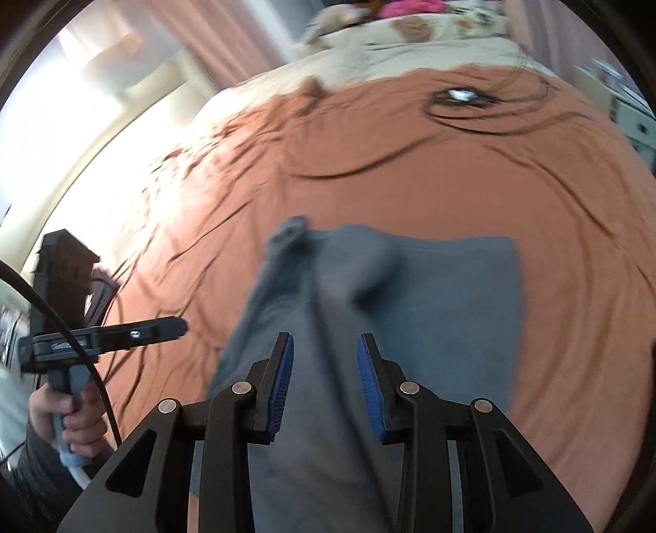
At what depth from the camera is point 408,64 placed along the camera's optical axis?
65.6cm

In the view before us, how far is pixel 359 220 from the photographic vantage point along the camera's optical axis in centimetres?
31.1

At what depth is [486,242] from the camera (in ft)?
0.74

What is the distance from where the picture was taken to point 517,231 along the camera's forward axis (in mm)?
216

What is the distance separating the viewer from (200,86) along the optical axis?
1.16m

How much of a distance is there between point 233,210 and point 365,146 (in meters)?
0.26

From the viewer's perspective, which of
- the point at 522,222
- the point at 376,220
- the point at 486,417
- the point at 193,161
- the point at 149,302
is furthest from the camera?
the point at 193,161

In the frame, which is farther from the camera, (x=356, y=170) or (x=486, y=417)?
(x=356, y=170)

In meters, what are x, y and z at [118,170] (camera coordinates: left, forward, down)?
(1.008, 0.896, -0.504)

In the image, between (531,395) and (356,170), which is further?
(356,170)

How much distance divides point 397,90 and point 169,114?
128.9 centimetres

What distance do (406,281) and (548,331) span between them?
14.0 centimetres

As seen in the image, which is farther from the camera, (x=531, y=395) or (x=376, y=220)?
(x=376, y=220)

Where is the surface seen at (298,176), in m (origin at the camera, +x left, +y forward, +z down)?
(0.049, 0.417, -0.164)

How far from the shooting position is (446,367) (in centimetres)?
18.4

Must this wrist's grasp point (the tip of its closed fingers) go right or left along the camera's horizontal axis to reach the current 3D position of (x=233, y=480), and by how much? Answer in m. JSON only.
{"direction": "left", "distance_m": 0.023}

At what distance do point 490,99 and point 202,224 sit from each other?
0.61 metres

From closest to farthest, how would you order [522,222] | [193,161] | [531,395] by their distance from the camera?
[531,395] < [522,222] < [193,161]

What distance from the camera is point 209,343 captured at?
321mm

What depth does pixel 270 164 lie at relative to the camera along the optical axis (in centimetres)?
48.0

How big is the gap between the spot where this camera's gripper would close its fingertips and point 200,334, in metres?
0.28

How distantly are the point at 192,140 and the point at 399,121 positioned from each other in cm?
85.8

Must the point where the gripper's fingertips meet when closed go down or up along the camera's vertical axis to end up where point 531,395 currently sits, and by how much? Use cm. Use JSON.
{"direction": "down", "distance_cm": 5.8}

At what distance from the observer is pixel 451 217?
0.26 metres

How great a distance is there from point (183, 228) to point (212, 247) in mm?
175

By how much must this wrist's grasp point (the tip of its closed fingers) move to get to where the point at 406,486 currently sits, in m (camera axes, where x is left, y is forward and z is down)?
(-0.017, -0.083, 0.014)

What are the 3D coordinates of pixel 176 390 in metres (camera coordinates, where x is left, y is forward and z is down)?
(0.207, 0.293, 0.157)
